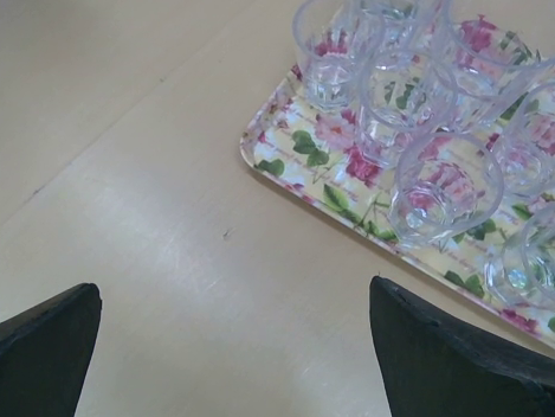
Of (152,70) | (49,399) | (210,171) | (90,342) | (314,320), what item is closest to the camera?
(49,399)

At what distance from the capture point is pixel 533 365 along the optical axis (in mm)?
80

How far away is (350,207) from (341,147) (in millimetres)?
52

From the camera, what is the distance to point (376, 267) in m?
0.34

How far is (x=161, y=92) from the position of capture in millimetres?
398

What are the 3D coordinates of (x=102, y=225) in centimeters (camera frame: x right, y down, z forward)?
(-13.5, 1.3, 35.2)

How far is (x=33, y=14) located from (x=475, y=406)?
48.6 centimetres

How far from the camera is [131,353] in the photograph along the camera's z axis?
0.32 metres

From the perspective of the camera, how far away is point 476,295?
0.33 metres

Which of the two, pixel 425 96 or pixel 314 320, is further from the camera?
pixel 425 96

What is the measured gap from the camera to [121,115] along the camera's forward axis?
0.39 metres

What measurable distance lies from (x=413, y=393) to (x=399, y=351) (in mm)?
12

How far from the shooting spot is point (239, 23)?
42.7 centimetres

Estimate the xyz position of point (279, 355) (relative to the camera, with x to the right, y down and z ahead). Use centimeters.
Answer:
(0.1, 10.2, 31.9)

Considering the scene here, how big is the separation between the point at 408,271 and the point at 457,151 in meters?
0.11

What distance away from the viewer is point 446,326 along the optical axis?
10.3 cm

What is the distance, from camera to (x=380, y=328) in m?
0.14

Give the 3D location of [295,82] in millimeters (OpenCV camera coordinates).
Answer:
(14, -105, 397)

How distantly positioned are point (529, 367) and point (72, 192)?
0.35 meters

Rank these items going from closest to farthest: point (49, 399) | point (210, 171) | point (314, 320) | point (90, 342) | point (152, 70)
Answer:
point (49, 399)
point (90, 342)
point (314, 320)
point (210, 171)
point (152, 70)

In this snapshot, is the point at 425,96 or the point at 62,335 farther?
the point at 425,96

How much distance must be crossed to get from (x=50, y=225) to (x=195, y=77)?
0.17 metres

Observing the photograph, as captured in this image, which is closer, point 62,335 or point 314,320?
point 62,335
